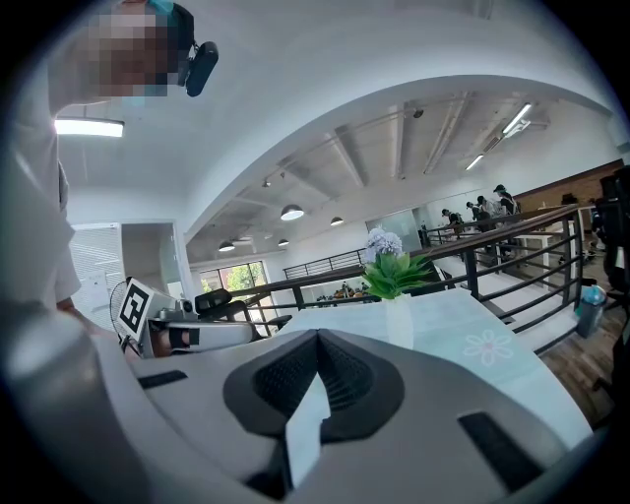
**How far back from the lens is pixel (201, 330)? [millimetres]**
127 millimetres

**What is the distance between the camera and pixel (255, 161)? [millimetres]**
1251 millimetres

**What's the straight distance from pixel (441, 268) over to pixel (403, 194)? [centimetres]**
301.6 centimetres

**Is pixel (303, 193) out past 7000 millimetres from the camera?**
no

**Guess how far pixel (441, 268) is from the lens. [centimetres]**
402.4 centimetres

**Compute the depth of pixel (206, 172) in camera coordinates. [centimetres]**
164.7 centimetres

